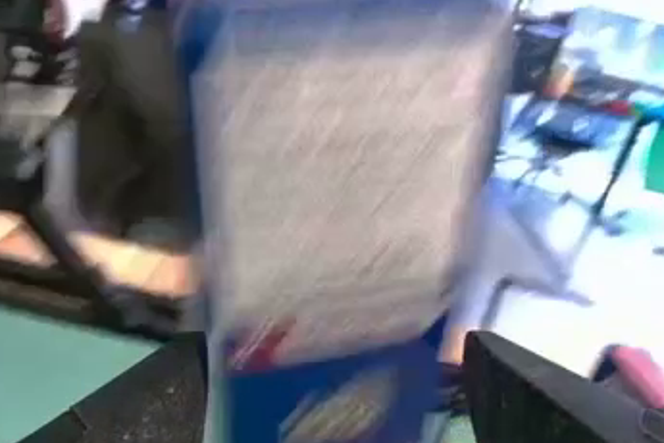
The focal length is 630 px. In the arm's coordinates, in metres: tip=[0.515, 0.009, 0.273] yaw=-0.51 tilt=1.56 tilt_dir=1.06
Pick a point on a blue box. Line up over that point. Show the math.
Blue box: pixel (335, 241)
Spot straight below the gripper: (354, 362)
Gap right in the image ≈ -0.009 m
Gap up in the image ≈ -0.006 m (measured in the arm's xy plane; from this camera angle, the point appears above the landing spot)
Image right, in the arm's axes = (cos(yaw), sin(yaw)) = (cos(-0.51), sin(-0.51)) = (0.873, -0.488)
Image up, in the arm's axes = (-sin(yaw), cos(yaw)) = (0.488, 0.873)
Move = gap right × image right + gap up × image up = -0.009 × (0.873, -0.488) + (-0.006) × (0.488, 0.873) = (-0.011, -0.001) m
New position = tip + move = (0.515, 0.009) + (-0.011, -0.001) = (0.504, 0.008) m
Length of the move = √((-0.011)² + (-0.001)²) = 0.011 m
Lined up to begin with (within 0.02 m)? 0.011 < 0.02, so yes
